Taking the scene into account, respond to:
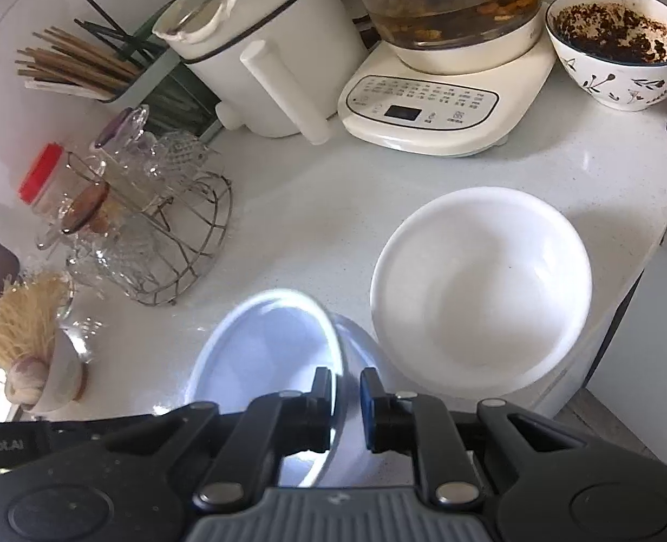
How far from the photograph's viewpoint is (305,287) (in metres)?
0.312

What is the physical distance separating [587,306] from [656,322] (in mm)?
286

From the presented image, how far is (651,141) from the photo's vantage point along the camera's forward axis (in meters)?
0.217

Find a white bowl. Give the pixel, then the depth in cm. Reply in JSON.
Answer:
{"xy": [481, 281], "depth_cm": 24.2}

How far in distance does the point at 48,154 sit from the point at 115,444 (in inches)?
20.46

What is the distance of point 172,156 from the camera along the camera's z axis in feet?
1.173

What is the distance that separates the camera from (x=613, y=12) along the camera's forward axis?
0.743ft

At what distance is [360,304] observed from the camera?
0.280 m

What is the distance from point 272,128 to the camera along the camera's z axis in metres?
0.407

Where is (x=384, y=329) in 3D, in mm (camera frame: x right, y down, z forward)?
(27, 31, 211)

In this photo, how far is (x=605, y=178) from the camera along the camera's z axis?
8.94 inches

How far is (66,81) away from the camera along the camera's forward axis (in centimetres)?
35.7

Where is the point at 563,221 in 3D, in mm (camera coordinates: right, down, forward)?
(120, -26, 183)

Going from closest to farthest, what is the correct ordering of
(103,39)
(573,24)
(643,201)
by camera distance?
(643,201) → (573,24) → (103,39)

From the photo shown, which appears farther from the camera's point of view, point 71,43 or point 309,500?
point 71,43

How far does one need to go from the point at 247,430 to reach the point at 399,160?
0.287 metres

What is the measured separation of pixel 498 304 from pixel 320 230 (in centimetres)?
16.0

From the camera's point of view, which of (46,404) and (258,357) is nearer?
(258,357)
